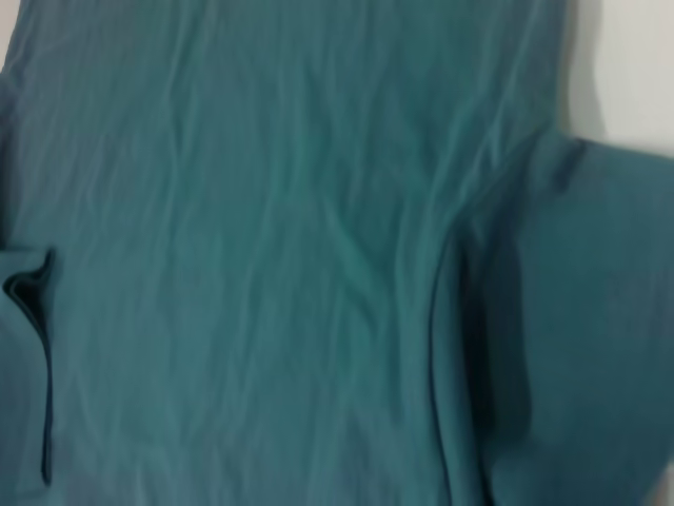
camera to the spot at pixel x=52, y=264 distance pls
Answer in a sentence.
Its depth is about 45.6 cm.

What's the depth of the spot at pixel x=60, y=429 in this frame? Answer in a sentence.
I'd say 40.5 cm.

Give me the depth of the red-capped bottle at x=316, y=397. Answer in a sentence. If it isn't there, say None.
None

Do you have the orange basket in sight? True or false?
False

Where in the image can you see the shirt? If it isn't there, say None.
x=264, y=242

